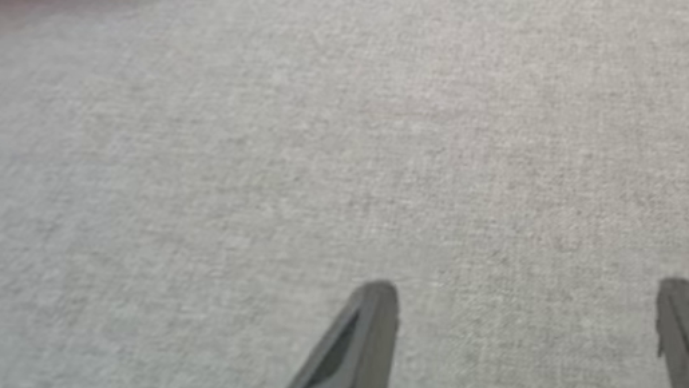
Find the depth of the spot at pixel <248, 26>. Reply in plain English. 244 mm.
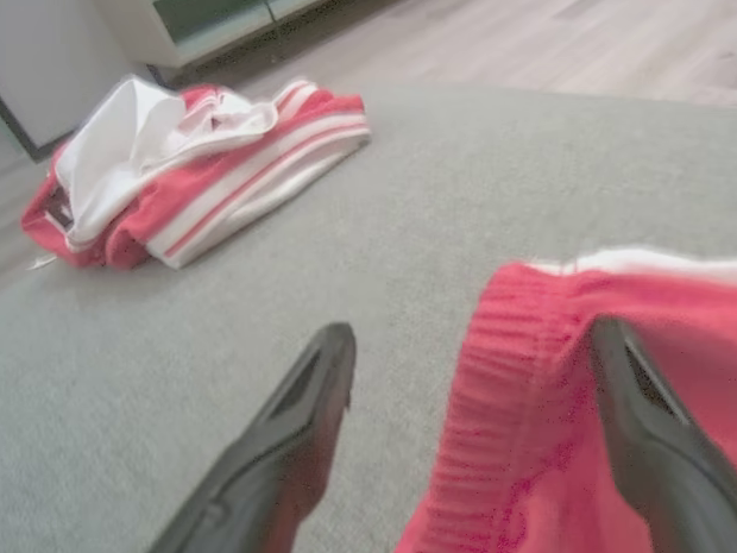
Find the depth of the spot at pixel <158, 281>. Reply in plain English. 342 mm.
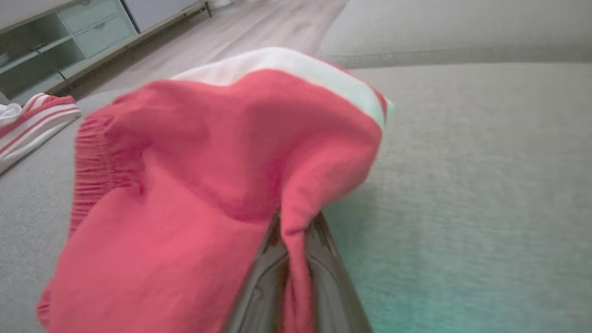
Find the depth of the spot at pixel <457, 40>. Reply in plain English. 387 mm.
